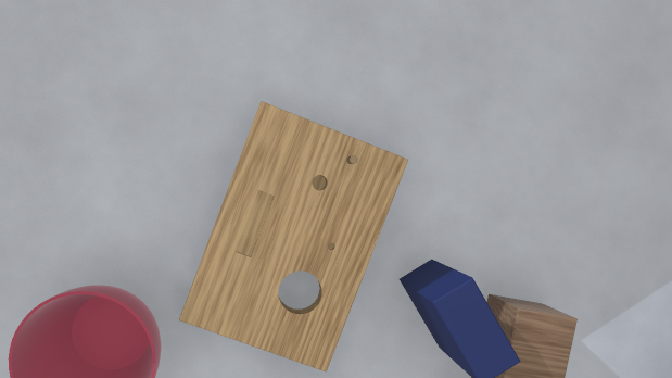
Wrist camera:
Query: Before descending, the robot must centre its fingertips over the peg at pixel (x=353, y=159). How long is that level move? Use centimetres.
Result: 8 cm
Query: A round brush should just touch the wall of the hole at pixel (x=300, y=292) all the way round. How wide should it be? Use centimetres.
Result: 3 cm
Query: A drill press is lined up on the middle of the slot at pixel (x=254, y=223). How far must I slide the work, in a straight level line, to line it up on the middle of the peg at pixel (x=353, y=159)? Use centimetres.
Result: 7 cm
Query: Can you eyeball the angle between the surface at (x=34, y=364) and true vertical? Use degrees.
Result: 7 deg
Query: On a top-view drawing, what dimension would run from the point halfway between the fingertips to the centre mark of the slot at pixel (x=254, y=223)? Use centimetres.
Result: 2 cm
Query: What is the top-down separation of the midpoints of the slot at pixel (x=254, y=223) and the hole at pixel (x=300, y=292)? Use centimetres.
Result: 5 cm
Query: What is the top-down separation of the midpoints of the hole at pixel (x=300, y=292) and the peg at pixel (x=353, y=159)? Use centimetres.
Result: 9 cm
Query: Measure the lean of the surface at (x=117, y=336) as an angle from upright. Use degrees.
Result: 90 deg
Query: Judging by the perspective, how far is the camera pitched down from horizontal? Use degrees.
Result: 82 deg
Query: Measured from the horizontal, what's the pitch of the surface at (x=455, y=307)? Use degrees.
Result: 0 deg
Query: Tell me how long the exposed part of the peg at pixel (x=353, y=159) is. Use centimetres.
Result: 1 cm
